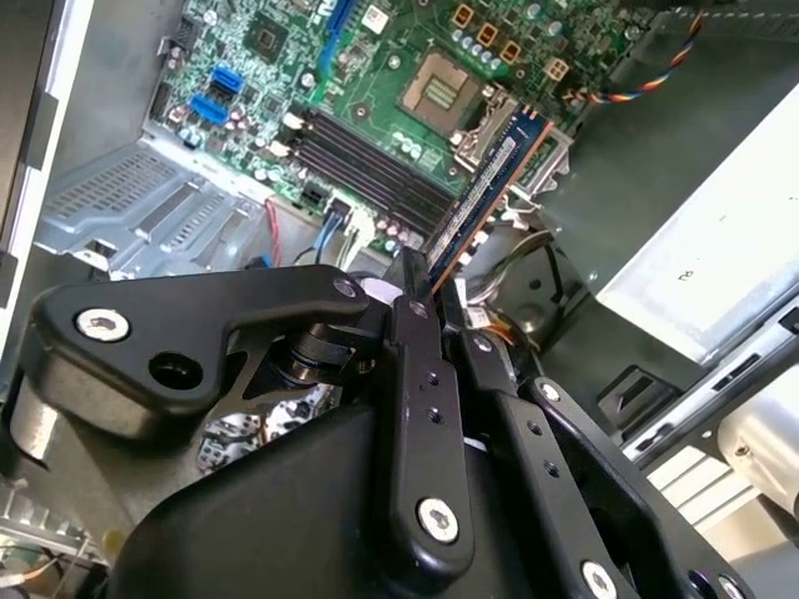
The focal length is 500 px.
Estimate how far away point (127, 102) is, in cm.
29.9
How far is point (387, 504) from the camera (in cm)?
6.3
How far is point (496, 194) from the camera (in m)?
0.134
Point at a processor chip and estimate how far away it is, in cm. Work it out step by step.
Location: (440, 94)
Edges: (422, 122), (458, 67)
Apparent size = sqrt((458 - 422)**2 + (122 - 67)**2) = 66 px
Actual size ~ 4.1 cm
Distance from the camera = focal length * actual size / apparent size = 500 * 4.1 / 66 = 31.1 cm
